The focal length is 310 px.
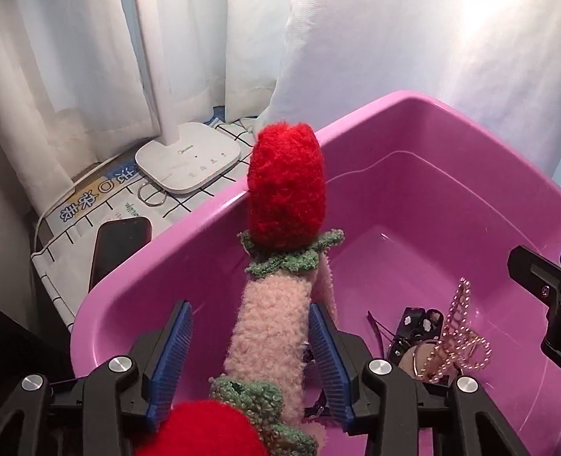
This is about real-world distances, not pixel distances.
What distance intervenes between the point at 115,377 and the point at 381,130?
265 mm

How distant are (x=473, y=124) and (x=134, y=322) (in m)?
0.32

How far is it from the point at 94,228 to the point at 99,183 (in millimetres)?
95

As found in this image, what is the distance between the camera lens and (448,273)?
0.34 metres

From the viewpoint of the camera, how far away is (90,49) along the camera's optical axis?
0.972ft

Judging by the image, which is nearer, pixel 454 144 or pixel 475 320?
pixel 454 144

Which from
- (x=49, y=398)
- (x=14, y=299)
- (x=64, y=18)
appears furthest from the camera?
(x=14, y=299)

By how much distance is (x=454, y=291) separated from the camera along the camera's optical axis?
33.8 centimetres

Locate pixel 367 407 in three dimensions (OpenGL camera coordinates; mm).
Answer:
(23, -45, -67)

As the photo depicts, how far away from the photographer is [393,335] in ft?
0.99

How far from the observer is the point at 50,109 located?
1.130 feet

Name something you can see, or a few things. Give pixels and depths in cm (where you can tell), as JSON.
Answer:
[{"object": "metal ring", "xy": [152, 196]}, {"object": "black phone", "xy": [118, 246], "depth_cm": 35.3}, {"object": "grid-pattern cloth", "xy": [61, 246], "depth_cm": 35.2}, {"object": "pink plastic tub", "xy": [425, 176], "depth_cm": 30.9}, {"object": "white desk lamp", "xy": [191, 156], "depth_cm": 44.5}, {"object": "fuzzy pink headband", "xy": [276, 336], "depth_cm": 11.5}]

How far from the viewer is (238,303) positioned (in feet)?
0.74

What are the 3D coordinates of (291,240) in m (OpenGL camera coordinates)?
(0.005, -0.005, -0.135)

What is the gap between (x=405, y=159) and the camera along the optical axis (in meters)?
0.31

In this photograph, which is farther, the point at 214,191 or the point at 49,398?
the point at 214,191

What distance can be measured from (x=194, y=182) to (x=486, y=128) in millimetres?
370

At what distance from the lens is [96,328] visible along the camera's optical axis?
114 millimetres
